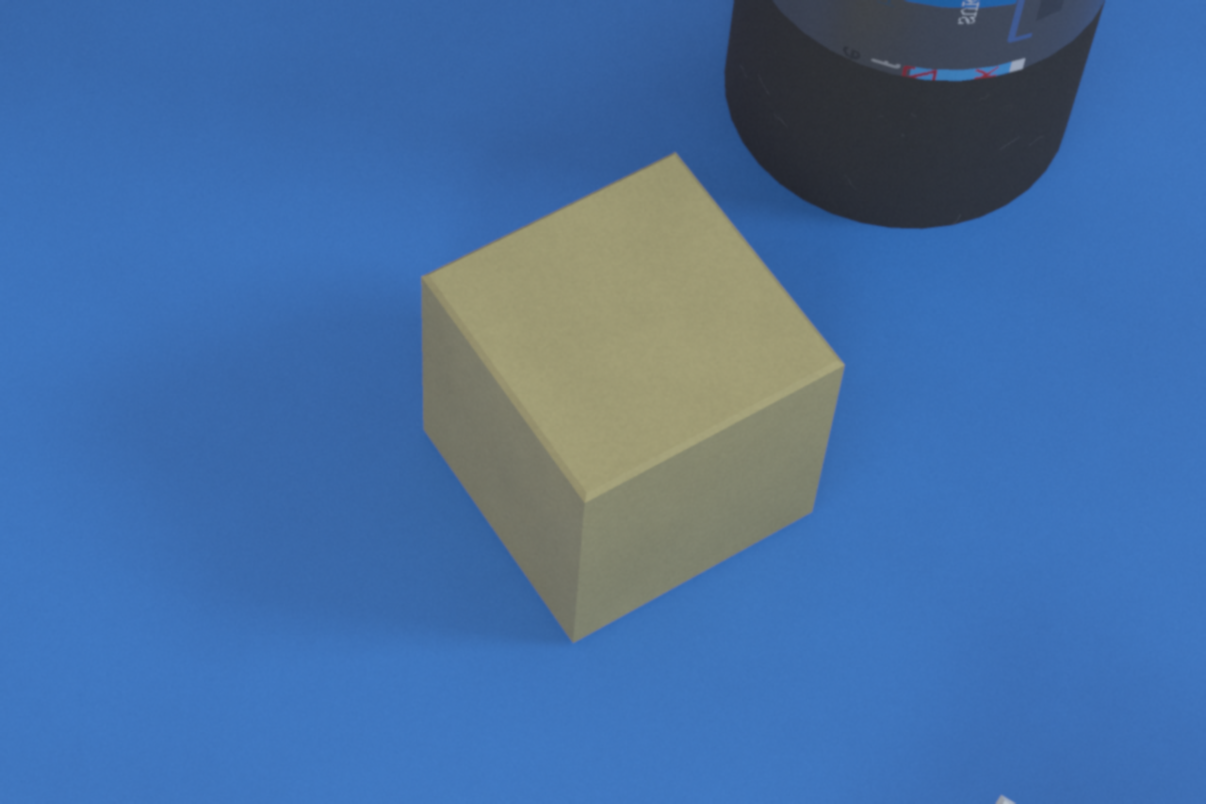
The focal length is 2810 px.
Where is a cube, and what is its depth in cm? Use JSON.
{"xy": [626, 393], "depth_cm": 40.0}
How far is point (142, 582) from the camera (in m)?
0.430
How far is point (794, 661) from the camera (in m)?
0.428
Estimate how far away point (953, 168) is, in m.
0.459
